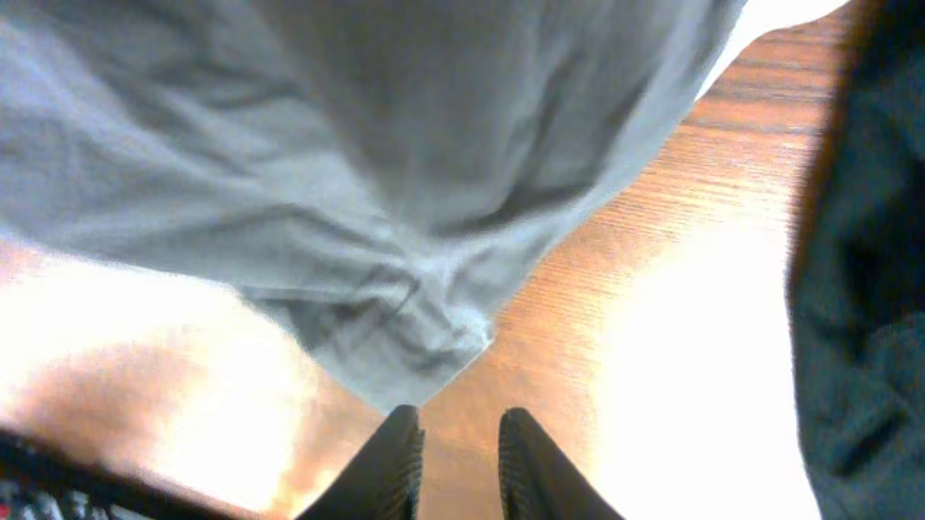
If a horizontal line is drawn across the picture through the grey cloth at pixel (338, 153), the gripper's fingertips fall below it.
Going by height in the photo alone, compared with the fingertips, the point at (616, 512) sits lower.
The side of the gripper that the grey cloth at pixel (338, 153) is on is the left.
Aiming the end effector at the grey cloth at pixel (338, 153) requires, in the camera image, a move up.
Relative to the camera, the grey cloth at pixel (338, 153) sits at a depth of 20.3 centimetres.
